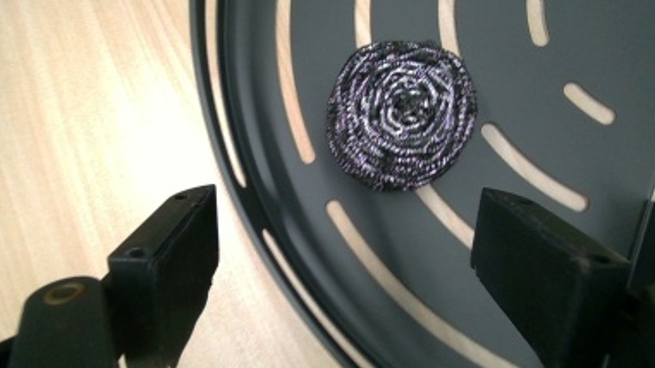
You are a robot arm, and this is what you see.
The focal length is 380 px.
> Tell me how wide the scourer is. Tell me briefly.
Roughly 5.6cm.
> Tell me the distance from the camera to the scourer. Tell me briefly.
That's 13.9cm.
